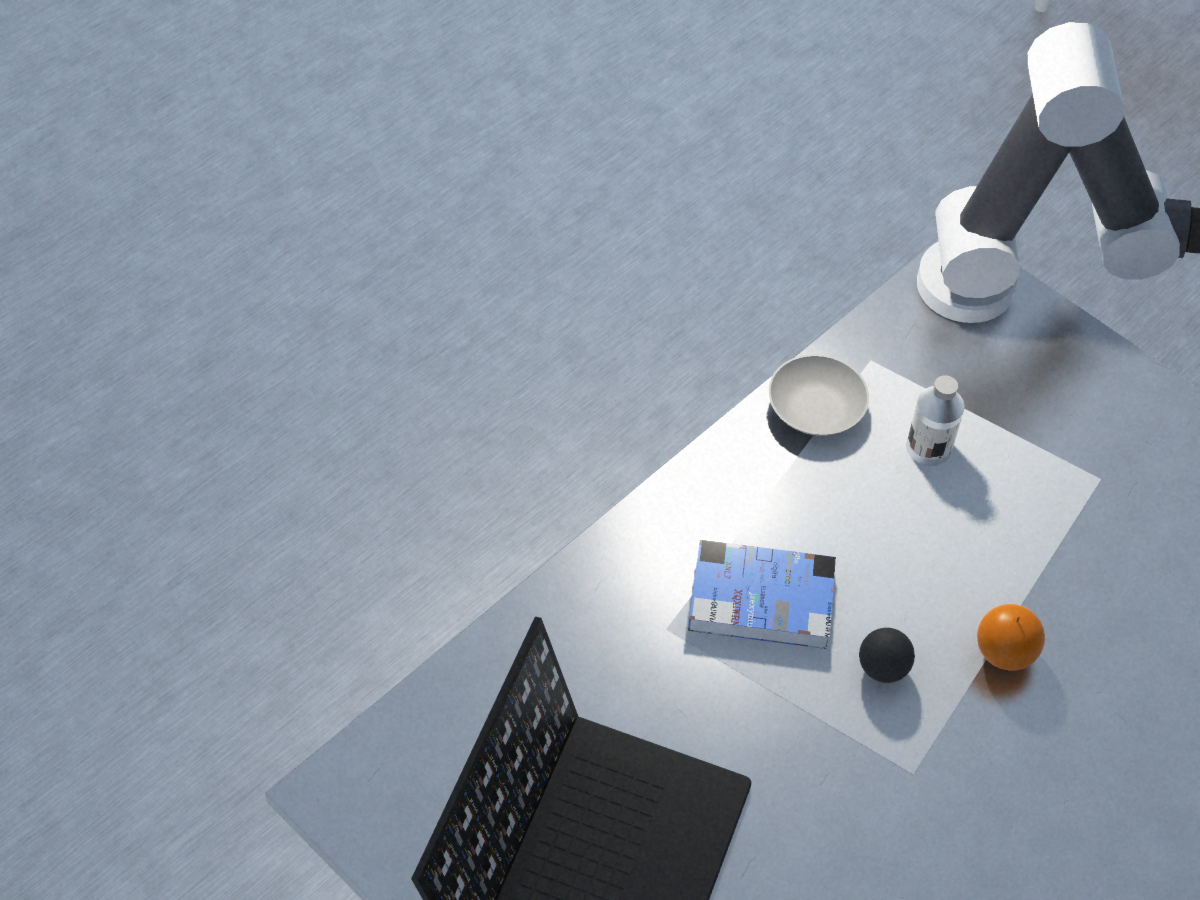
What's farther from the viewpoint: point (x=507, y=580) or the bottle at pixel (x=935, y=422)?
(1) point (x=507, y=580) (2) the bottle at pixel (x=935, y=422)

(1)

Could you work out the distance between the ball at pixel (x=886, y=655) and the bowl at pixel (x=818, y=394)?
(1) 0.27 m (2) 0.44 m

(2)

please estimate depth for point (x=1029, y=125)
(1) 4.58 m (2) 2.42 m

(2)

Tell me the distance from the camera to the bowl at pixel (x=818, y=394).
(1) 2.58 m (2) 1.43 m

(1)

